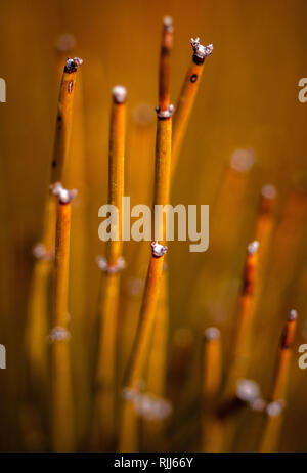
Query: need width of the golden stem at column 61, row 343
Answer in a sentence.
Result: The true width of the golden stem at column 61, row 343 is 0.004 m.
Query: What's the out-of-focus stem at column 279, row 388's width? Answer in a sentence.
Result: The out-of-focus stem at column 279, row 388 is approximately 0.004 m in width.
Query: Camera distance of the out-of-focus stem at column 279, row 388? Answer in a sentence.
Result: The depth of the out-of-focus stem at column 279, row 388 is 0.213 m.
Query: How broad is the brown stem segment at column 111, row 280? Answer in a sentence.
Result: A grasp on the brown stem segment at column 111, row 280 requires a jaw opening of about 0.004 m.
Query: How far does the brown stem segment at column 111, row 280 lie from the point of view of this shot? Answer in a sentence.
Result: From the lens, the brown stem segment at column 111, row 280 is about 0.211 m away.
